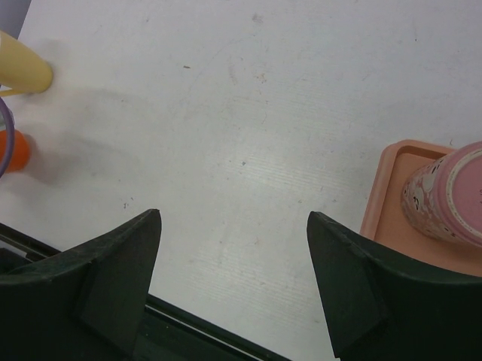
How far are the gripper fingertips from the pink patterned mug?
[A] 12.6 inches
[B] 7.1 inches
[C] 4.0 inches

B

